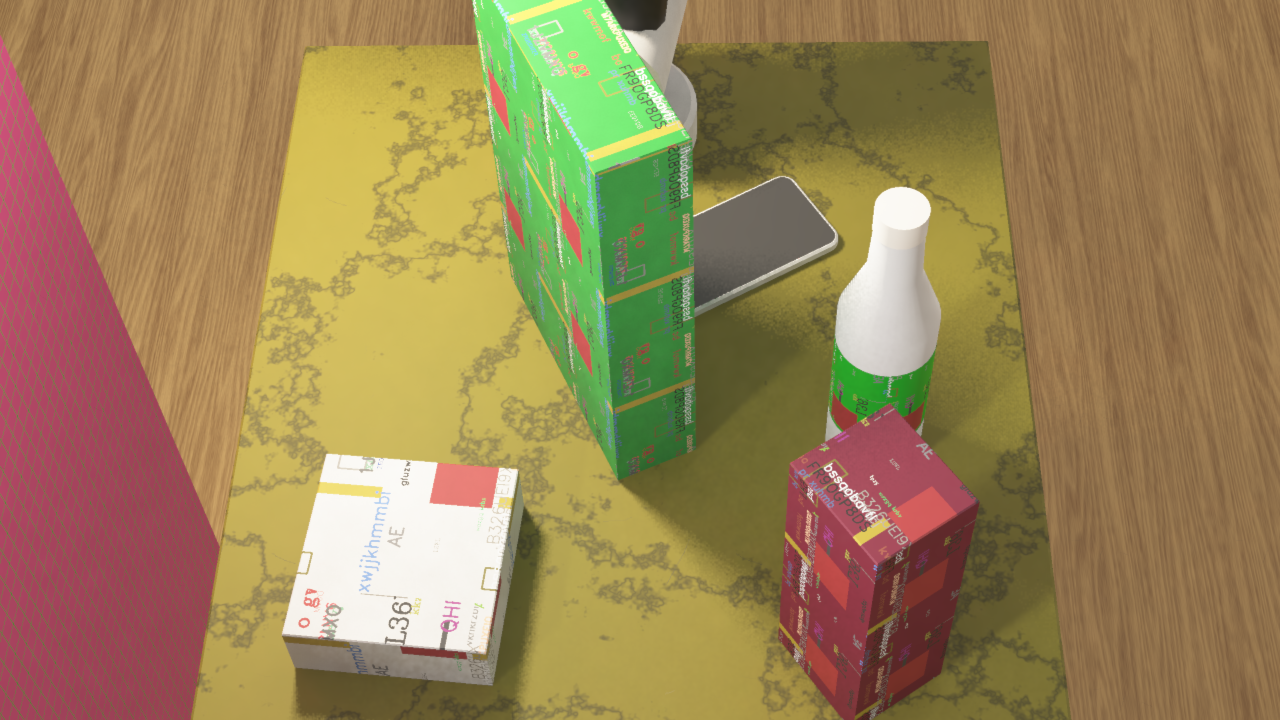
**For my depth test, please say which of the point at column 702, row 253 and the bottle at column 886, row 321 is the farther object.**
The point at column 702, row 253.

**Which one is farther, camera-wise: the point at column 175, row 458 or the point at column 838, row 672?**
The point at column 175, row 458.

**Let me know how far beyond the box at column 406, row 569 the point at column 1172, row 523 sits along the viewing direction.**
112 cm.

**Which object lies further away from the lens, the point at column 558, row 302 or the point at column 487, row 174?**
The point at column 487, row 174.

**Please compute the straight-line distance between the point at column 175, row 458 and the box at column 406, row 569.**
87 cm.

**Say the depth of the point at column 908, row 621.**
101 cm.

